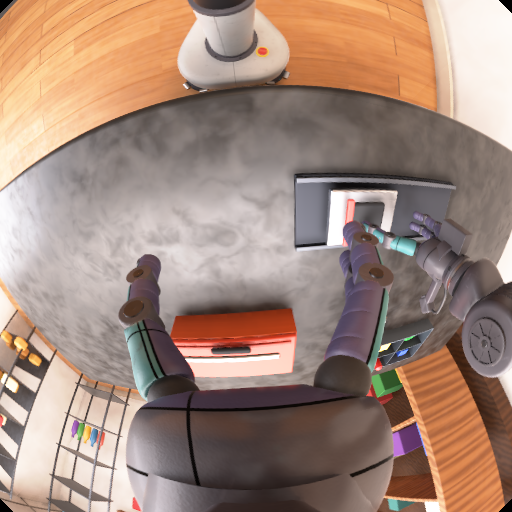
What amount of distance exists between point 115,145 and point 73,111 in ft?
4.04

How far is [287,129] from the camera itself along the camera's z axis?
7.60 inches

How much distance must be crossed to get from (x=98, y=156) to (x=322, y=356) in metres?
0.56

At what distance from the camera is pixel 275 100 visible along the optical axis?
0.17 m

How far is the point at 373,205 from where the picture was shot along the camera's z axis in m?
0.21

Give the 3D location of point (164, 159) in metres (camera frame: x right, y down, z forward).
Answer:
(-0.101, -0.107, 0.203)

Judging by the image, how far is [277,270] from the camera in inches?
11.60

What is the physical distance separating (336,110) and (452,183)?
22.0 cm

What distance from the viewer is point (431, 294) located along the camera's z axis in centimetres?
16.7

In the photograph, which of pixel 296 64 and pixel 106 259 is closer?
pixel 106 259

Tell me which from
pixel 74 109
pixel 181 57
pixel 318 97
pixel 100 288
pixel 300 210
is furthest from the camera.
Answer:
pixel 74 109

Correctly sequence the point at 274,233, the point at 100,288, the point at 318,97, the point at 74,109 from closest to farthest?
the point at 318,97 < the point at 274,233 < the point at 100,288 < the point at 74,109

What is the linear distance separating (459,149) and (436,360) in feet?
3.34

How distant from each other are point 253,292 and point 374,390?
1.66m

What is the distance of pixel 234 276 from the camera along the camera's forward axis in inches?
11.71

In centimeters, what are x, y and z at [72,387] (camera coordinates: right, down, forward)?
(-352.6, 252.7, 241.9)

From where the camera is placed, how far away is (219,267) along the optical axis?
28.8 cm

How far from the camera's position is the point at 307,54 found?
664mm

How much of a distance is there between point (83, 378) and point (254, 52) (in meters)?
5.25

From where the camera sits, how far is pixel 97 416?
7.627ft

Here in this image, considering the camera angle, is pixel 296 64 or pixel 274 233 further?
pixel 296 64

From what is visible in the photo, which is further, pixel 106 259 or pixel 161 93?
pixel 161 93

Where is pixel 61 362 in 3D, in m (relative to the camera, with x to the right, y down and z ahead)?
(-3.579, 1.960, 2.377)
